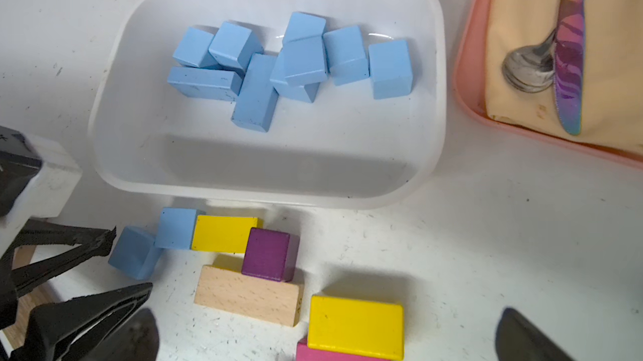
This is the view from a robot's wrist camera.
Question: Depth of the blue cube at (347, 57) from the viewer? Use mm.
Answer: roughly 261 millimeters

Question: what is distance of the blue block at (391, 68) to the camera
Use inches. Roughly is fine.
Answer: roughly 10 inches

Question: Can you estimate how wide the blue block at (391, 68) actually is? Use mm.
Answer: roughly 30 millimeters

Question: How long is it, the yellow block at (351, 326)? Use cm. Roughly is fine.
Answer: roughly 6 centimeters

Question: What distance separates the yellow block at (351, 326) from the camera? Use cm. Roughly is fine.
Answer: roughly 21 centimeters

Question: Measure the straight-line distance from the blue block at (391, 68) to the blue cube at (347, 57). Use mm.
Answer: roughly 34 millimeters

